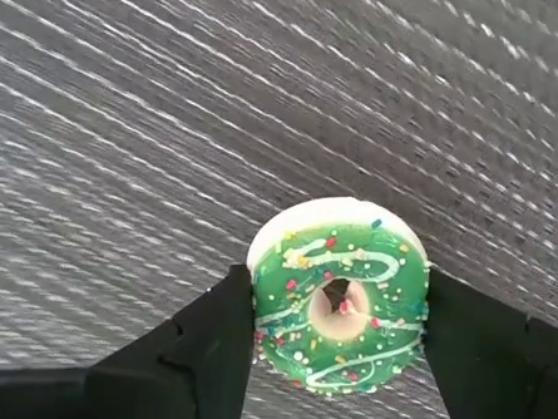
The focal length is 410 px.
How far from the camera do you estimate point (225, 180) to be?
0.108 metres

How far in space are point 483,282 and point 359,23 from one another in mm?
74

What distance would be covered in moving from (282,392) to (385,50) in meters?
0.103

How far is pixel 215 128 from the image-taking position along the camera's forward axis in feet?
0.342

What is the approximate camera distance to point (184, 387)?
0.056 metres

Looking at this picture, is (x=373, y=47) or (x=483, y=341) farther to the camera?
(x=373, y=47)

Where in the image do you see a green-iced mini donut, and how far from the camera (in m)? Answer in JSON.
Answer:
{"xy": [335, 279], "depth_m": 0.098}

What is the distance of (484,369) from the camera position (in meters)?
0.071

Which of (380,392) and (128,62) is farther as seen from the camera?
(380,392)

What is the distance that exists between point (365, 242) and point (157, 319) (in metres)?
0.071

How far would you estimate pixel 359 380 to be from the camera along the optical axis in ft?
0.315

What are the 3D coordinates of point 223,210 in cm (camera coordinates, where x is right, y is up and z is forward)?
(-1.5, 0.0, 11.1)

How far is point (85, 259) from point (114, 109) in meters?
0.045

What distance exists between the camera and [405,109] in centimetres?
9.7

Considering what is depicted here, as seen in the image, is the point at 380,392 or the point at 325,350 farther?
the point at 380,392

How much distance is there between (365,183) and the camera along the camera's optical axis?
10.4 cm

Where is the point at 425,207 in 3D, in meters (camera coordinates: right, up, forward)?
(0.038, 0.000, 0.104)

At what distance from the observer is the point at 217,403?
0.235 ft
